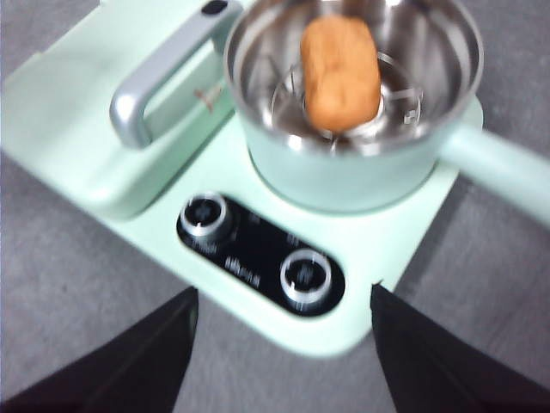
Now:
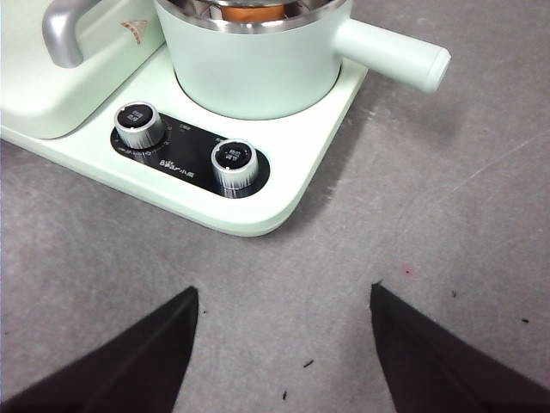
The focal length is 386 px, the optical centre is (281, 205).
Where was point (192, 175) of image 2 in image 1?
[258, 280]
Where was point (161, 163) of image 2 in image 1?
[227, 260]
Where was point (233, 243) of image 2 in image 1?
hidden
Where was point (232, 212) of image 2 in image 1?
[299, 339]
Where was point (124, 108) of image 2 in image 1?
[191, 202]
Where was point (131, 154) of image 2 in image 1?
[197, 247]
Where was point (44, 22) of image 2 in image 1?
[112, 105]
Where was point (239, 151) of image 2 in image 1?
[312, 272]
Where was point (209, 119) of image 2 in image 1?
[282, 211]
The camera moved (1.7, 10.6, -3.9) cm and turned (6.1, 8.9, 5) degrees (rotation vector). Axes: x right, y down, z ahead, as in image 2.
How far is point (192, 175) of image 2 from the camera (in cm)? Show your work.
In image 1: (258, 280)
Lens distortion: small
With the camera's turn undone = (258, 280) rotated by (-6.1, -8.9, -5) degrees = (204, 330)
Parallax in y = 330 − 175 = 155 px
Pixels from centre = 330 − 205 = 125 px
Depth = (focal length × move down − pixels from centre × move ahead) / parallax = (386 × 10.6 − 125 × (-3.9)) / 155 = (4091.6 − (-487.5)) / 155 = 4579.1 / 155 = 29.5 cm
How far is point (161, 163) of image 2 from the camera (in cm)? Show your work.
In image 1: (227, 260)
Lens distortion: small
With the camera's turn undone = (227, 260) rotated by (-6.1, -8.9, -5) degrees = (169, 313)
Parallax in y = 313 − 163 = 150 px
Pixels from centre = 313 − 205 = 108 px
Depth = (focal length × move down − pixels from centre × move ahead) / parallax = (386 × 10.6 − 108 × (-3.9)) / 150 = (4091.6 − (-421.2)) / 150 = 4512.8 / 150 = 30.1 cm
